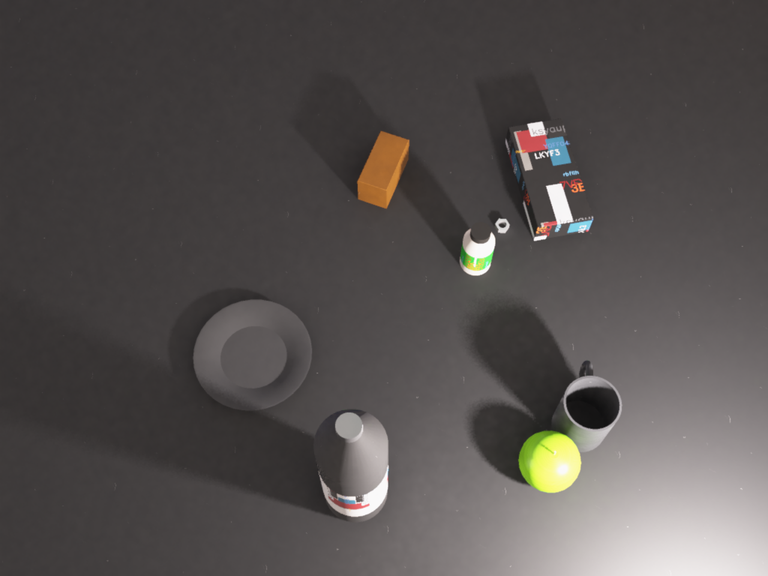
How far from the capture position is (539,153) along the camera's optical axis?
153.8cm

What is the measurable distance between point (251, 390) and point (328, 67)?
587 millimetres

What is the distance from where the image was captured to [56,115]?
63.78 inches

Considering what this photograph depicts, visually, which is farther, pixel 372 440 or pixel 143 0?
pixel 143 0

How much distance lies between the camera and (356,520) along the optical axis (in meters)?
1.333

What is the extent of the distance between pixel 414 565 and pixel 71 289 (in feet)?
2.163

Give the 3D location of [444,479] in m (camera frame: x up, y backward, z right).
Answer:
(-0.268, -1.366, 0.084)

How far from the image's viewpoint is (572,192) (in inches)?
59.39

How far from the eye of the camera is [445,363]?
1.438 m

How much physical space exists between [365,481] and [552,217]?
0.556 meters

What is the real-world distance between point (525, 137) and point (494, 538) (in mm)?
624

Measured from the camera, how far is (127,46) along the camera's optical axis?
1.680 meters

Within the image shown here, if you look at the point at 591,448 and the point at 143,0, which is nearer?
the point at 591,448

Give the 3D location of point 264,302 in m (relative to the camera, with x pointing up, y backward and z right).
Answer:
(-0.022, -1.461, -0.179)

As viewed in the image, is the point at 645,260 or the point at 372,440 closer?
the point at 372,440

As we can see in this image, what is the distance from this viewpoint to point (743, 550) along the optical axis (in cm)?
132.6

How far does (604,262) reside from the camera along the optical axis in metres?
1.508
